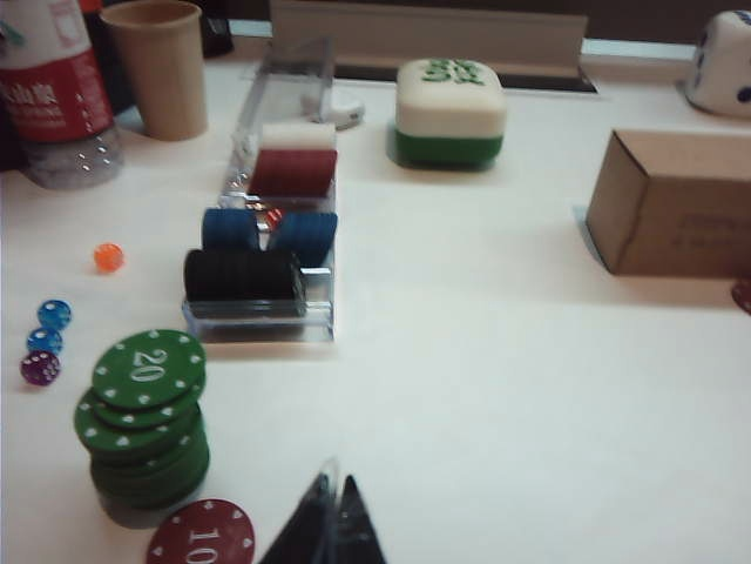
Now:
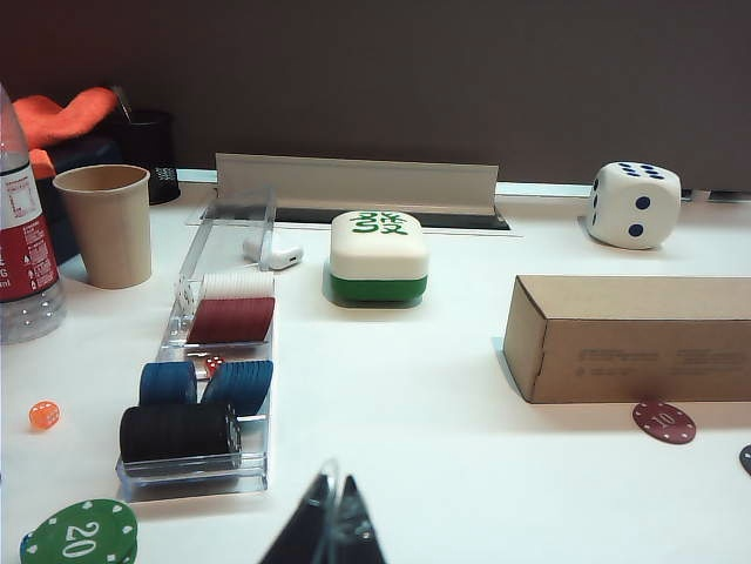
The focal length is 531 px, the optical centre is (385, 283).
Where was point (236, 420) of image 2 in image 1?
[300, 271]
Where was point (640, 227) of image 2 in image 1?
[749, 91]
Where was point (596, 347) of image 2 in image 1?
[702, 213]
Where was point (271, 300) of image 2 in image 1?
[333, 153]
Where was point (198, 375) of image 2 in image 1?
[260, 227]
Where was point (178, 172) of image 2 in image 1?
[231, 24]
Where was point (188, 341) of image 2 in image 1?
[248, 193]
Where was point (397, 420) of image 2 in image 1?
[467, 283]
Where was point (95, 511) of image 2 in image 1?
[162, 340]
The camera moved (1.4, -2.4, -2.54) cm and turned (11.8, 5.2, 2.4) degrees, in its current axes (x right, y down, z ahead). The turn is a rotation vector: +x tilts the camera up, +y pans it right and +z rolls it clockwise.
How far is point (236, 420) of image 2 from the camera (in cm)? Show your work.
Match in image 1: (300, 271)
Lens distortion: small
Without the rotation = (300, 271) rotated by (-11.8, -5.2, -2.4) degrees = (249, 387)
Disparity in y = 387 - 420 = -33 px
Pixels from centre = 387 - 283 = 104 px
Depth = (focal length * move down - pixels from centre * move ahead) / disparity = (531 * (-2.4) - 104 * (-2.54)) / (-33) = (-1274.4 - (-264.16)) / (-33) = -1010.24 / (-33) = 30.6 cm
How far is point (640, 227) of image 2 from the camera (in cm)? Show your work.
Match in image 1: (749, 91)
Lens distortion: small
Without the rotation = (749, 91) rotated by (-11.8, -5.2, -2.4) degrees = (661, 202)
Disparity in y = 202 - 227 = -25 px
Pixels from centre = 202 - 283 = -81 px
Depth = (focal length * move down - pixels from centre * move ahead) / disparity = (531 * (-2.4) - (-81) * (-2.54)) / (-25) = (-1274.4 - 205.74) / (-25) = -1480.14 / (-25) = 59.2 cm
